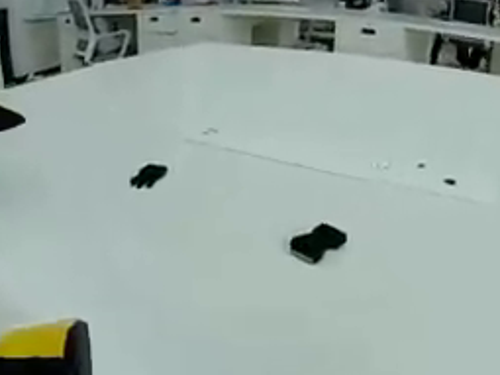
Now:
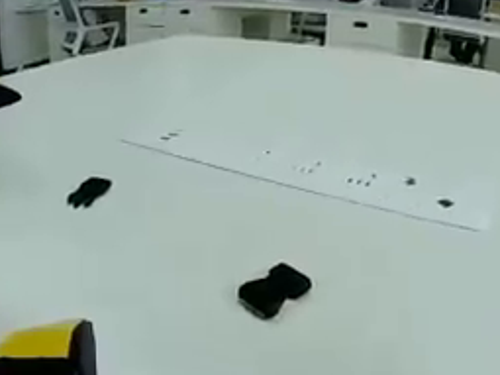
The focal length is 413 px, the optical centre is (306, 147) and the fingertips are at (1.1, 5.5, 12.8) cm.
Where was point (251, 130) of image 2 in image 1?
[279, 129]
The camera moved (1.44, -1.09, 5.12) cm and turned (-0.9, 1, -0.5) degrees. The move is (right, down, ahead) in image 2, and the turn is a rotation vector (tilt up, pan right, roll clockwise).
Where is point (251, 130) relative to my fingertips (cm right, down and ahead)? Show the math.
Same point in image 1: (279, 129)
Lens distortion: small
With the camera's turn undone = (279, 129) rotated by (0.9, -1, 0.5) degrees = (272, 122)
Parallax in x = 272 − 251 = 21 px
Pixels from centre = 272 − 306 = -34 px
Depth = (focal length × move right − pixels from centre × move ahead) ÷ parallax = (413 × 1.44 − (-34) × 5.12) ÷ 21 = (594.72 − (-174.08)) ÷ 21 = 768.8 ÷ 21 = 36.6 cm
Right of the camera = (x − centre x) × depth ÷ focal length = (251 − 306) × 36.6 ÷ 413 = -4.9 cm
Down from the camera = (y − centre y) × depth ÷ focal length = (130 − 147) × 36.6 ÷ 413 = -1.5 cm
Offset = (right, down, depth) − fingertips = (-4.9, -1.5, 36.6) − (1.1, 5.5, 12.8) = (-6.0, -7.0, 23.8) cm
Would the fingertips close on that exact spot? no
